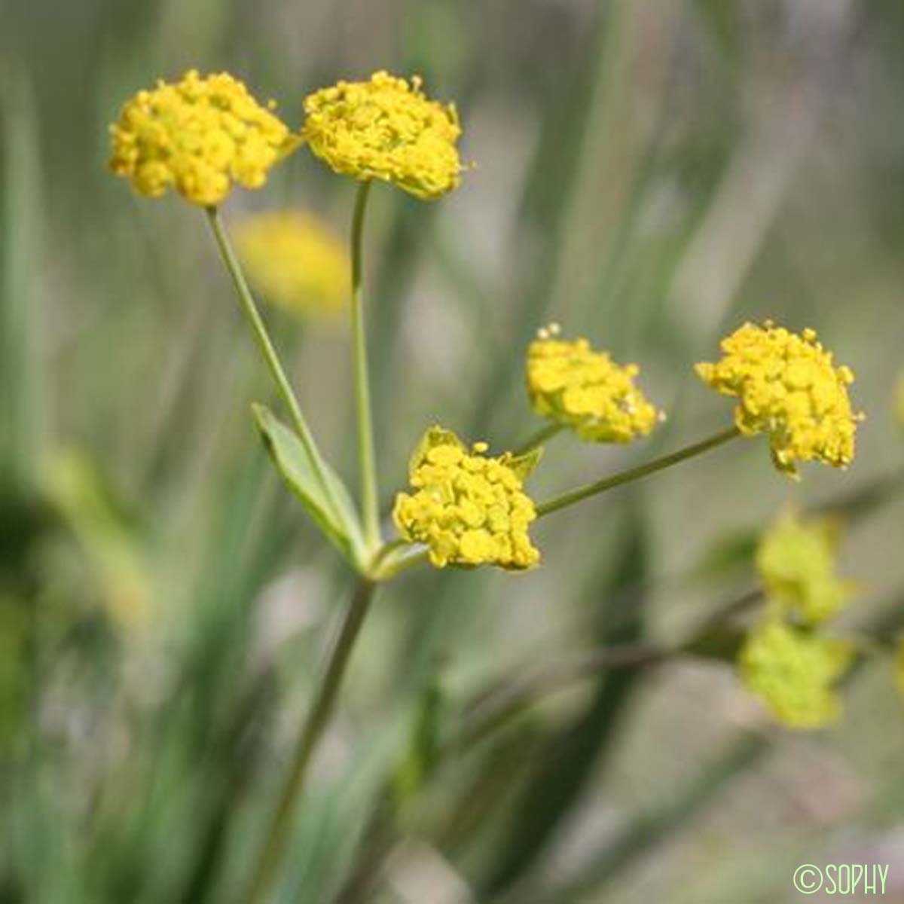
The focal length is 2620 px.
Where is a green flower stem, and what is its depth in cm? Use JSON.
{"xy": [362, 376], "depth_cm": 15.8}
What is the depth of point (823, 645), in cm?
18.0
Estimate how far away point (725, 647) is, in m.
0.179
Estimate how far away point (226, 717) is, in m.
0.219
